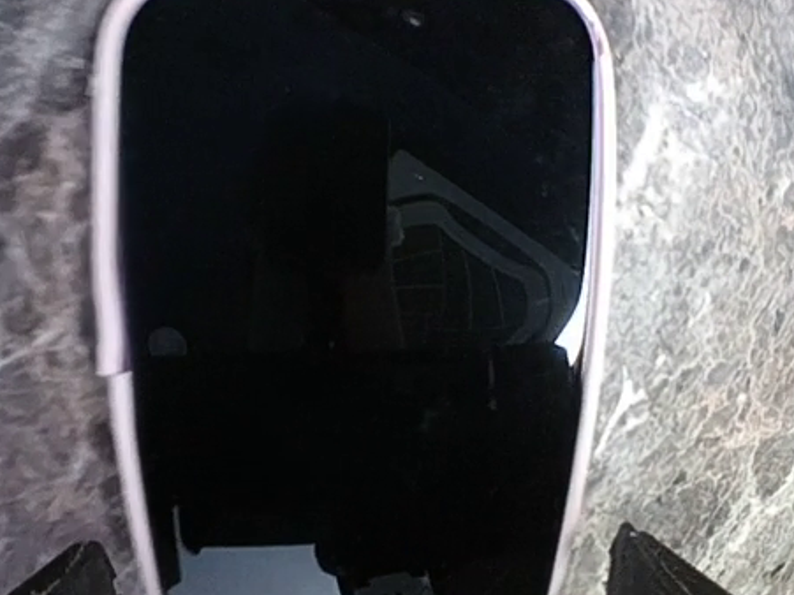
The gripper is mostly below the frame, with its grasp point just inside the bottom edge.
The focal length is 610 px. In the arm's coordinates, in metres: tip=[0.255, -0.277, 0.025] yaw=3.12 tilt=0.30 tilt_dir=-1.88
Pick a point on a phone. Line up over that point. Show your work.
Phone: pixel (352, 145)
Where the gripper would land: (357, 545)
Error right in the image: about 0.000 m
Error up in the image: about 0.071 m
Image right, in the arm's axes = (cos(yaw), sin(yaw)) = (cos(3.12), sin(3.12)) = (-1.000, 0.022)
Image up, in the arm's axes = (-sin(yaw), cos(yaw)) = (-0.022, -1.000)
Move = error right * image right + error up * image up = 0.000 * (-1.000, 0.022) + 0.071 * (-0.022, -1.000) = (-0.002, -0.071) m
New position = tip + move = (0.255, -0.277) + (-0.002, -0.071) = (0.253, -0.348) m
Distance to move = sqrt((-0.002)^2 + (-0.071)^2) = 0.071 m
Lined up before moving (within 0.02 m)? 0.071 >= 0.02, so no
